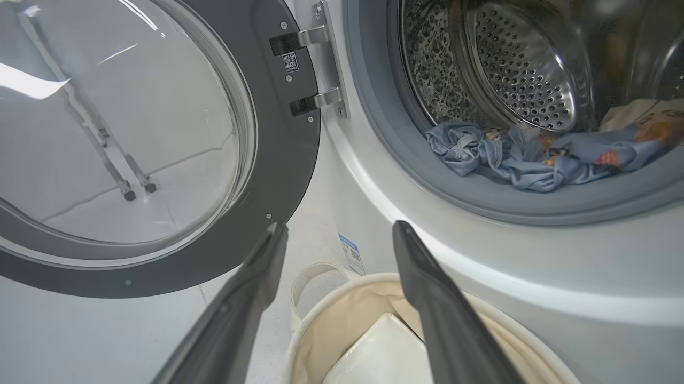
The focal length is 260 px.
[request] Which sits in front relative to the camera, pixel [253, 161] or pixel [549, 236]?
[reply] pixel [549, 236]
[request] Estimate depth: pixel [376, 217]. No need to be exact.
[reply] 41 cm
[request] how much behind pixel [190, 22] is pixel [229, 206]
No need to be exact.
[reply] 9 cm
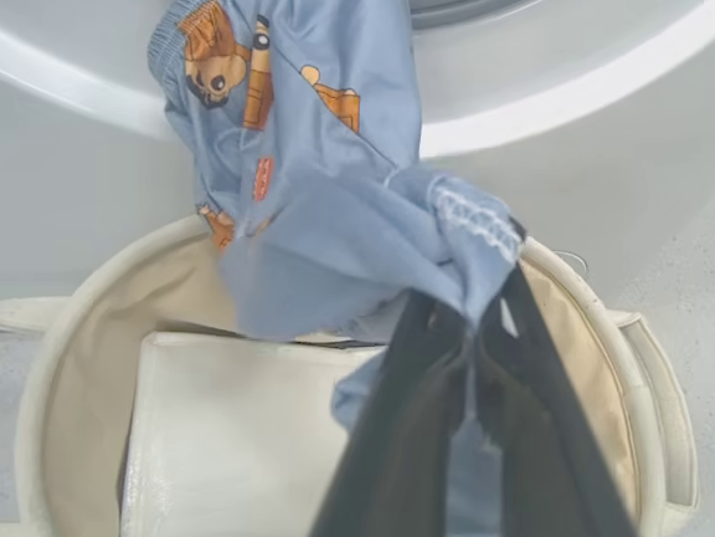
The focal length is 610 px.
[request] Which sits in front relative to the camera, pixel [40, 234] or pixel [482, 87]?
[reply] pixel [482, 87]
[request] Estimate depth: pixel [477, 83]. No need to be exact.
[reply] 33 cm
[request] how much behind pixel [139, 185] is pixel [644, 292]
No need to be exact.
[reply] 29 cm
